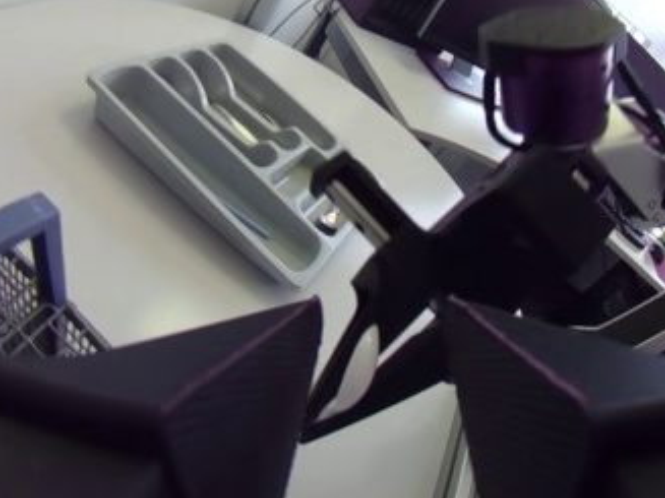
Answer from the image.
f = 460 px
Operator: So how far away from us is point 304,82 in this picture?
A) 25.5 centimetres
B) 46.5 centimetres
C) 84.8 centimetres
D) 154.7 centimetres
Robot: C)
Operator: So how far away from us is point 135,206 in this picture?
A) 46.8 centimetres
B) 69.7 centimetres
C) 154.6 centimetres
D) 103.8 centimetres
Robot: A)
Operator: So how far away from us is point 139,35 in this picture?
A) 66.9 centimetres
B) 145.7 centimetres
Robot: A)
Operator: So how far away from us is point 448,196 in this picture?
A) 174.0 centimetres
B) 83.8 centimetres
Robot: B)
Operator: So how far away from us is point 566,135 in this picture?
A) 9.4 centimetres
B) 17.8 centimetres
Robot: B)
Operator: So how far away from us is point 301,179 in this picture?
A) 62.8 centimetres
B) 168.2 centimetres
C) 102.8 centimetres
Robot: A)
